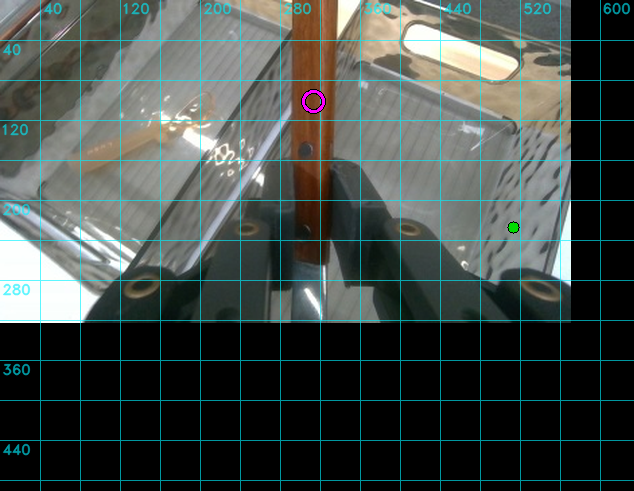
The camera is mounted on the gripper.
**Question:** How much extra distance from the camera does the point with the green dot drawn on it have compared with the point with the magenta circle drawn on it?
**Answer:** roughly 9.9 centimeters

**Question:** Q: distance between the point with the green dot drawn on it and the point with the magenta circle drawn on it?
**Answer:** roughly 17.7 centimeters

